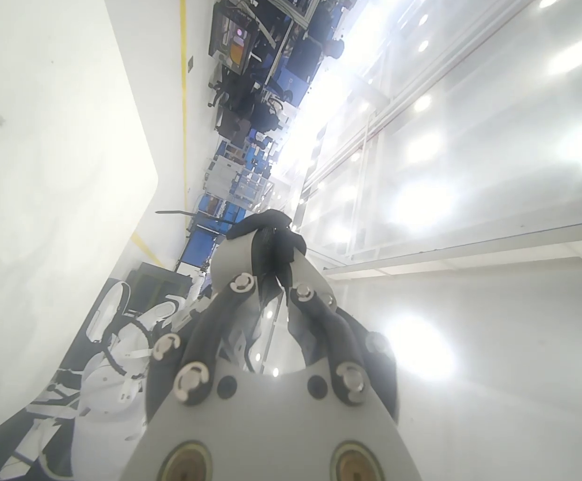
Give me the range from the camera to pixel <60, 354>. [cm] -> 46.3 centimeters
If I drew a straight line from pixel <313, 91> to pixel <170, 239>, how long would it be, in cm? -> 743.9 centimeters
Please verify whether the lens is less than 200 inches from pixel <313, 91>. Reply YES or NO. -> NO
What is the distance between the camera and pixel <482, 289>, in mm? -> 4901 millimeters
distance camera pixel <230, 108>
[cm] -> 357.3 centimeters
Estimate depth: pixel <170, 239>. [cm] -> 443.9 centimeters
